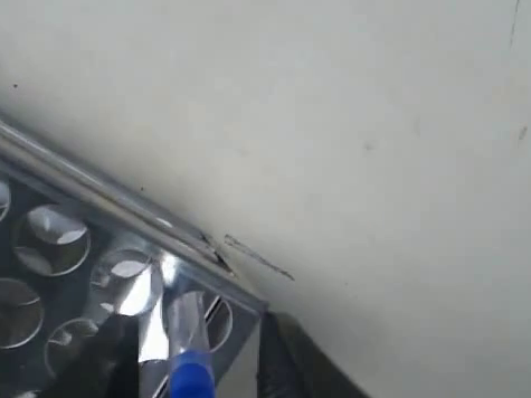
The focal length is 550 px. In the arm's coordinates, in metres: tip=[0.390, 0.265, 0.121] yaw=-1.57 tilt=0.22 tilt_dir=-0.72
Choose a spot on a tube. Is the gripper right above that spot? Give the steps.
Tube: pixel (189, 367)
Going straight down, the gripper lands at: (173, 273)
Gap right in the image ≈ 0.001 m
Gap up in the image ≈ -0.017 m
Image right, in the arm's axes = (cos(yaw), sin(yaw)) = (cos(-1.57), sin(-1.57)) = (0.001, -1.000)
Image up, in the arm's axes = (-sin(yaw), cos(yaw)) = (1.000, 0.001)
Move = gap right * image right + gap up * image up = 0.001 * (0.001, -1.000) + (-0.017) * (1.000, 0.001) = (-0.017, -0.001) m
Goal = tip + move = (0.390, 0.265) + (-0.017, -0.001) = (0.373, 0.264) m
Distance to move = sqrt((-0.017)^2 + (-0.001)^2) = 0.017 m
Lined up (within 0.02 m)? 0.017 < 0.02, so yes
